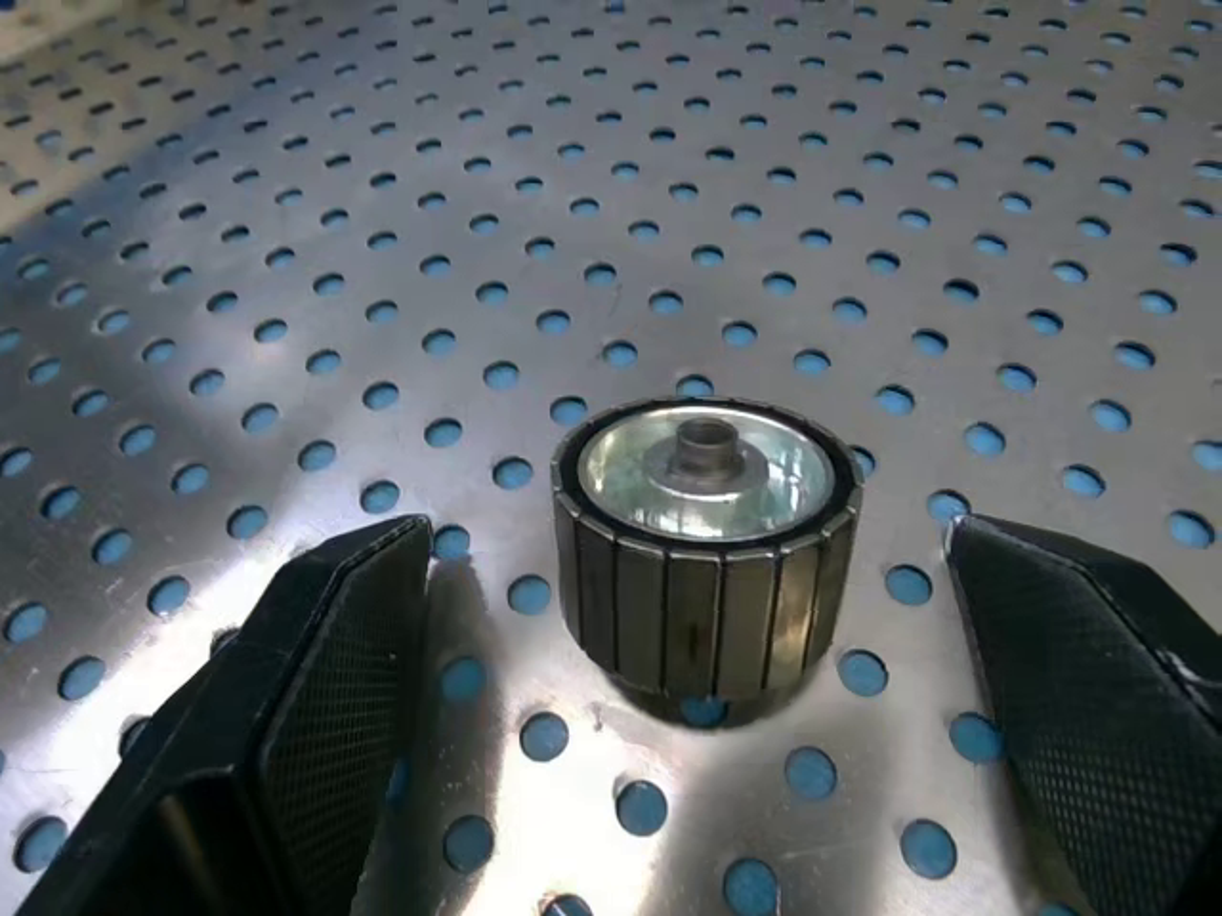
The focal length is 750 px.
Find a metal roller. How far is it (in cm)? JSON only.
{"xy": [707, 510], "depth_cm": 8.7}
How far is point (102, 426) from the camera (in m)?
0.130
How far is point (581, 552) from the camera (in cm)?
8.7
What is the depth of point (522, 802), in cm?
9.2
